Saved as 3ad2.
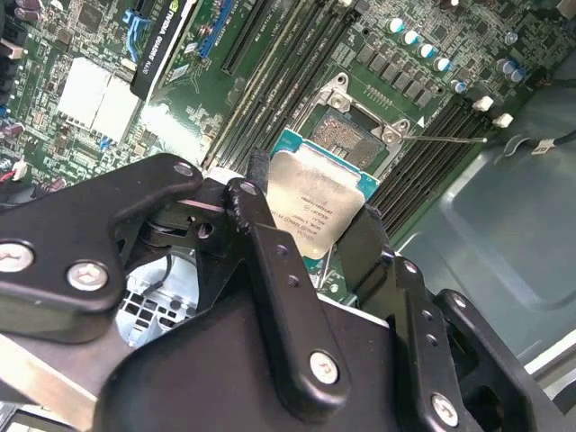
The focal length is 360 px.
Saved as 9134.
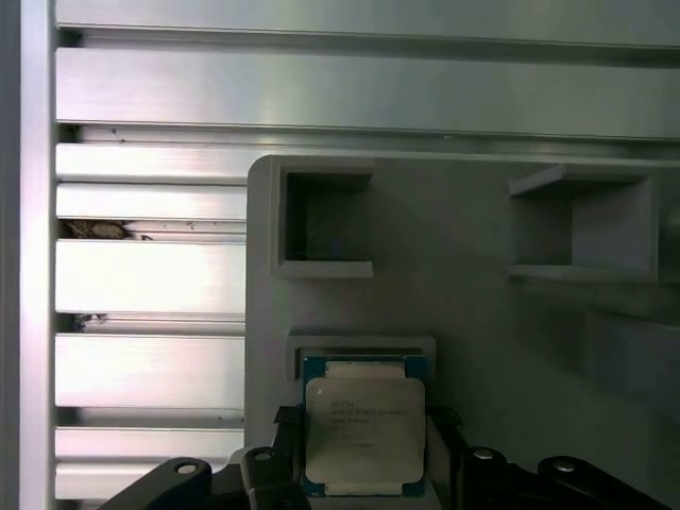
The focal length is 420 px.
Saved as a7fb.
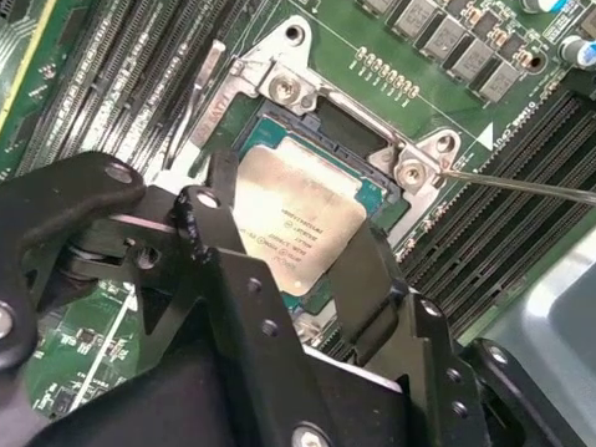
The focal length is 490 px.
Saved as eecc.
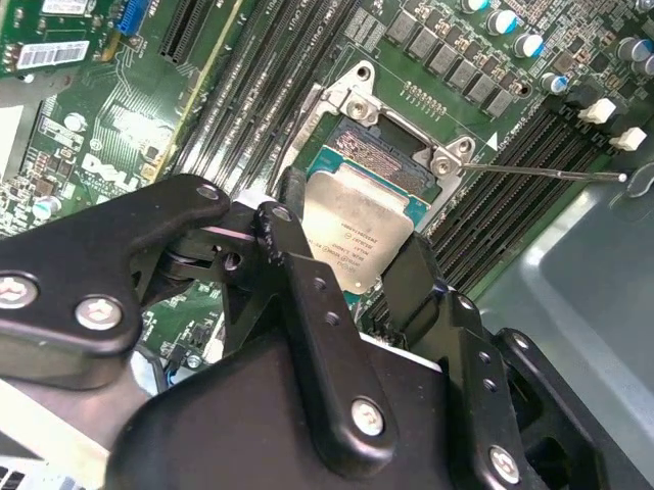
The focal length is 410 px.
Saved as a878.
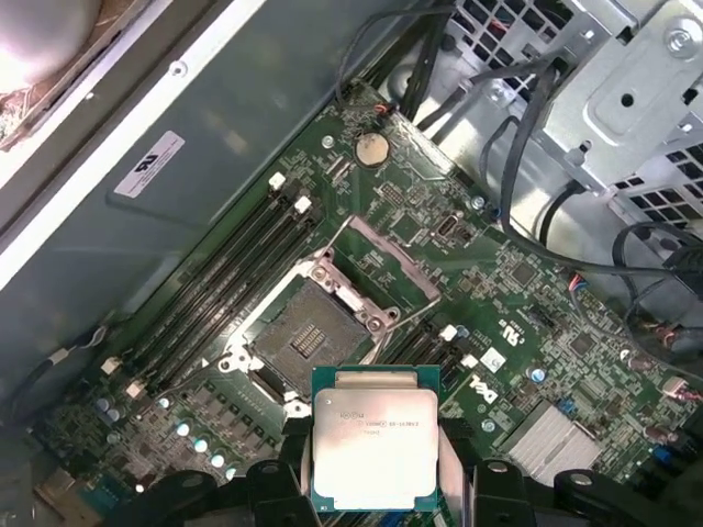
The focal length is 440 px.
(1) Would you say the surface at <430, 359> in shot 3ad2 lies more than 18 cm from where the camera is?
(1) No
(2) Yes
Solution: (1) No
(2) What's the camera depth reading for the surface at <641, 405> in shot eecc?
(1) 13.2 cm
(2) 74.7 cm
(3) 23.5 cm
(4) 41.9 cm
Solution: (1) 13.2 cm
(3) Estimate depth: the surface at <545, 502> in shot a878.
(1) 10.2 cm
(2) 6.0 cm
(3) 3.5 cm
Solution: (1) 10.2 cm
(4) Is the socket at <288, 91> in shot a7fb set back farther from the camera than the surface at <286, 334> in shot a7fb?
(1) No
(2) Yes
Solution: (2) Yes
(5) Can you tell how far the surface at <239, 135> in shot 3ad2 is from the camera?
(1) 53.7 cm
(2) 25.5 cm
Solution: (2) 25.5 cm
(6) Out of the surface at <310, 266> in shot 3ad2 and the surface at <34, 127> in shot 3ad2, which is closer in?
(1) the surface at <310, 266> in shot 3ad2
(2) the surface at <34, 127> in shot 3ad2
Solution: (1) the surface at <310, 266> in shot 3ad2
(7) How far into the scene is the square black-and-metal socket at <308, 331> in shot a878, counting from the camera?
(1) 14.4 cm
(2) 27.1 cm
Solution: (2) 27.1 cm
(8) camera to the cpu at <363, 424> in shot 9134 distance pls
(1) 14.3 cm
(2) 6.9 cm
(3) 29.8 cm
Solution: (1) 14.3 cm
